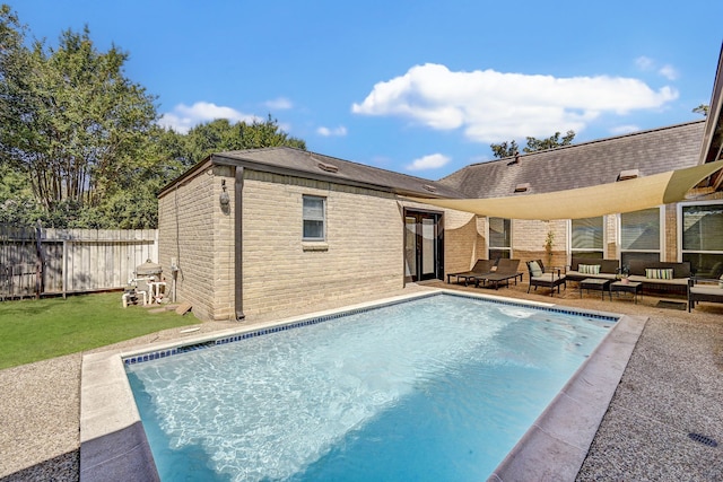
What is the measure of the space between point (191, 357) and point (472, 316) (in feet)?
21.1

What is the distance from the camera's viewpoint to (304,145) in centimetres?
3491

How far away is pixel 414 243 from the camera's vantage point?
513 inches

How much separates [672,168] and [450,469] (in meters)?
14.2

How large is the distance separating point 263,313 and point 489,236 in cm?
1176

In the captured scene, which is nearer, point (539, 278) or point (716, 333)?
point (716, 333)

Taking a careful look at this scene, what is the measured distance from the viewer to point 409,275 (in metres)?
12.9

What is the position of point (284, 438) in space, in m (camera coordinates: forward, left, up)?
(3.44, 0.83, -2.13)

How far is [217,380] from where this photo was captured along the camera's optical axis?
4.60 m

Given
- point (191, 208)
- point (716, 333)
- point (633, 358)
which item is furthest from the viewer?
point (191, 208)

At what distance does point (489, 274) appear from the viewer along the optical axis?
12109 mm

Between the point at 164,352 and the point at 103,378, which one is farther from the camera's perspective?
the point at 164,352

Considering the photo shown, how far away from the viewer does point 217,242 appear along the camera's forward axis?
272 inches

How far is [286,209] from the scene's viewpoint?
26.6 feet

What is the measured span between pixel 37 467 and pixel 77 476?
43 cm

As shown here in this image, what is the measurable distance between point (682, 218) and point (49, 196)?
96.4 ft

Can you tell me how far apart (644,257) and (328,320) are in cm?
1145

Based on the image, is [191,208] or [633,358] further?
[191,208]

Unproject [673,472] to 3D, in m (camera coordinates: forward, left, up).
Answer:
(2.40, -2.35, -1.74)

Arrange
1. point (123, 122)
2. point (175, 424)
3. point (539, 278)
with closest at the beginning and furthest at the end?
point (175, 424)
point (539, 278)
point (123, 122)

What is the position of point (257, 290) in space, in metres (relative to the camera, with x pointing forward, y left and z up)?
(7.50, 2.45, -1.17)

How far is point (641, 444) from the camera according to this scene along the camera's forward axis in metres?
2.75

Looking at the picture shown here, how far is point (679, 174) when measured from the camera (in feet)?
19.9
